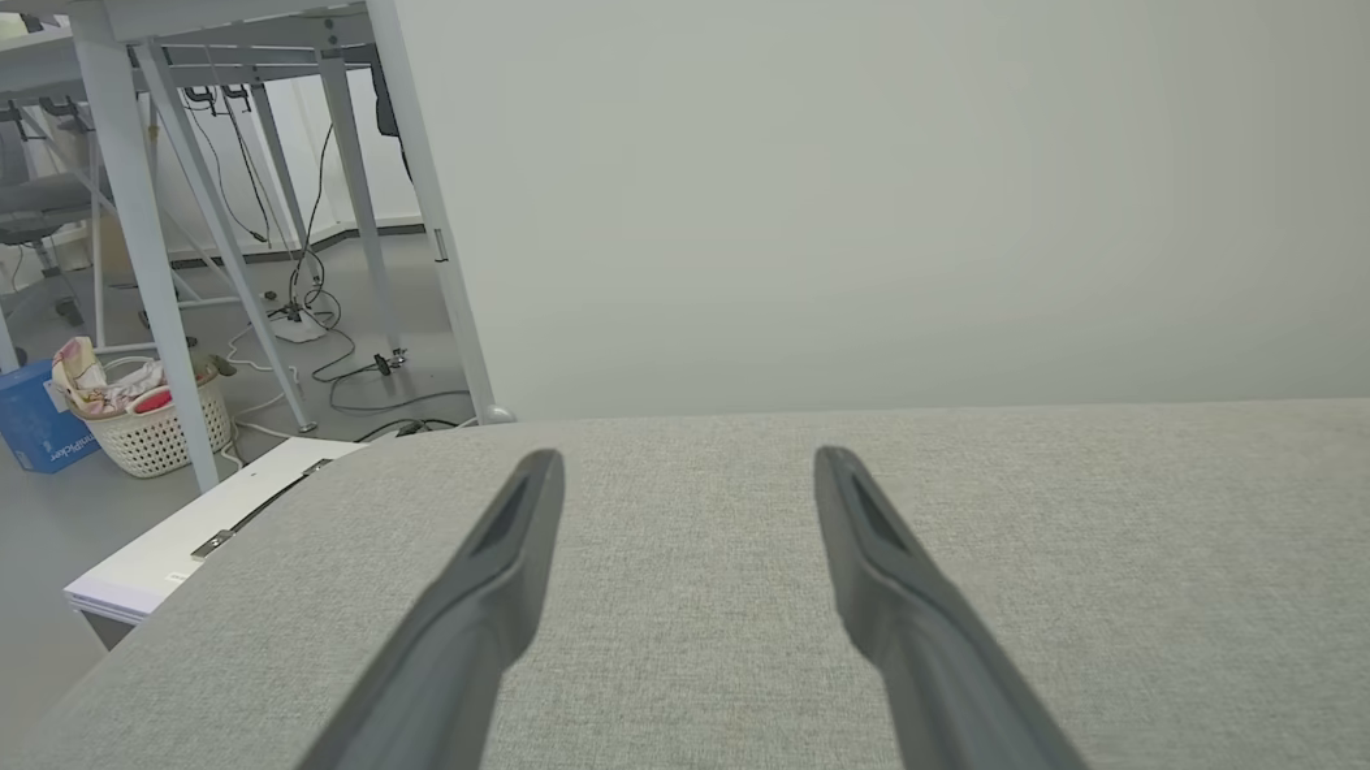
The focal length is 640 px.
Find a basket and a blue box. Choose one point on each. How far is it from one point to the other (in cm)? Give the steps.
Basket: at (139, 437), depth ≈ 120.1 cm
Blue box: at (47, 435), depth ≈ 129.2 cm
Gap in the image plane ≈ 28.8 cm
Depth gap = 129.2 - 120.1 = 9.1 cm
Straight-line distance = √(gap in the image plane² + depth gap²) = √(28.8² + 9.1²) = 30.2 cm
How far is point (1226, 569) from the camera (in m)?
0.264
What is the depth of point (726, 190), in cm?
59.0
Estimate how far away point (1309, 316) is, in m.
0.547
